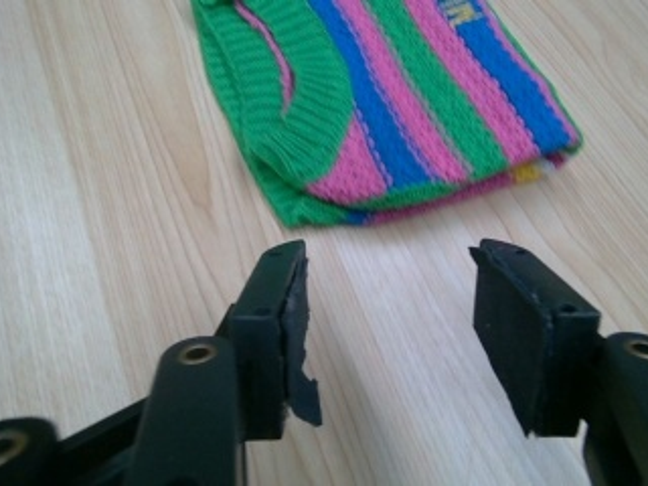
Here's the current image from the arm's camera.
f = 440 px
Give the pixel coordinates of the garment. (403, 104)
